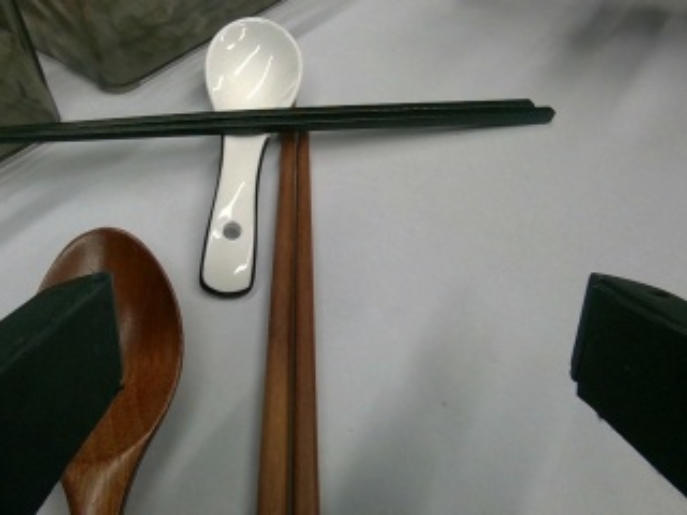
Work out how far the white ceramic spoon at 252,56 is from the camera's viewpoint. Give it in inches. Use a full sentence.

The distance from the camera to the white ceramic spoon at 252,56 is 8.0in.

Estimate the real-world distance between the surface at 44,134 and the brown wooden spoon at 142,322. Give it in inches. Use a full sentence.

The direct distance between the surface at 44,134 and the brown wooden spoon at 142,322 works out to 3.4in.

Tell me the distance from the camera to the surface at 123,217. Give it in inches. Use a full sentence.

The camera is separated from the surface at 123,217 by 6.3in.

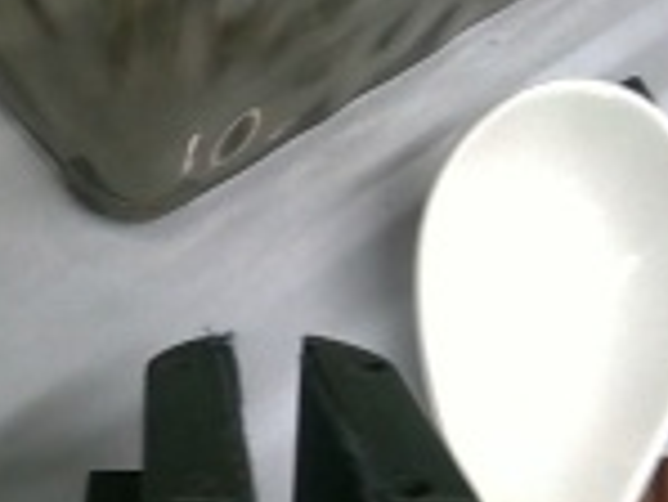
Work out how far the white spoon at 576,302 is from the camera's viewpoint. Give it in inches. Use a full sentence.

The distance from the camera to the white spoon at 576,302 is 5.4in.

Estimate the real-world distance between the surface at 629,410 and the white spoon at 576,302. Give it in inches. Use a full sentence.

The direct distance between the surface at 629,410 and the white spoon at 576,302 works out to 0.6in.

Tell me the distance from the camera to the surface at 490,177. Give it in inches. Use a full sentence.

The camera is separated from the surface at 490,177 by 5.5in.

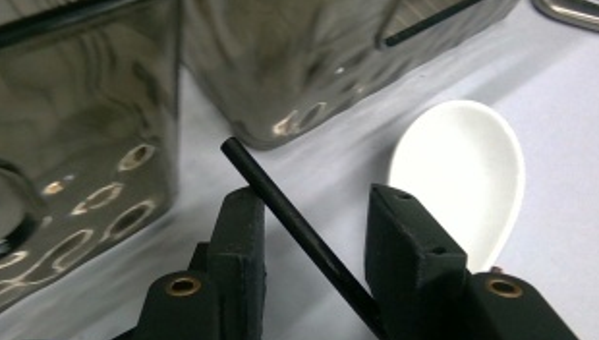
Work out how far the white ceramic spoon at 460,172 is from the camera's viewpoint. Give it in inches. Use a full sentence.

The distance from the camera to the white ceramic spoon at 460,172 is 5.2in.

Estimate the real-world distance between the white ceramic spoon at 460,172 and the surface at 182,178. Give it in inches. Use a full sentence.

The direct distance between the white ceramic spoon at 460,172 and the surface at 182,178 works out to 3.4in.

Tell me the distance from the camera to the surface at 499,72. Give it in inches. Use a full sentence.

The camera is separated from the surface at 499,72 by 7.2in.

